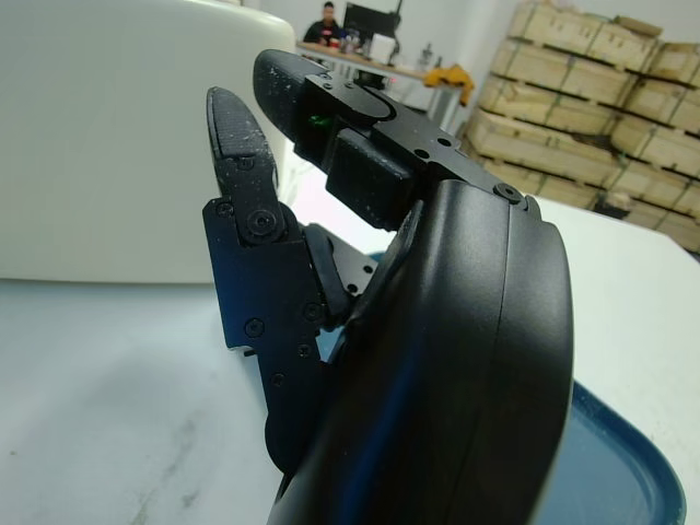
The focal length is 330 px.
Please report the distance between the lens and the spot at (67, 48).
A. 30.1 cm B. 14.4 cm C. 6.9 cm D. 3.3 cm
B

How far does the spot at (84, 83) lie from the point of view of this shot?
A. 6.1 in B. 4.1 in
A

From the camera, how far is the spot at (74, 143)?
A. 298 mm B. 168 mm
B

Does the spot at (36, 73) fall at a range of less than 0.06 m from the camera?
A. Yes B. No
B

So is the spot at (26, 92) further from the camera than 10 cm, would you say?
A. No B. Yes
B

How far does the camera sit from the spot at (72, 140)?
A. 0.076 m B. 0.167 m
B

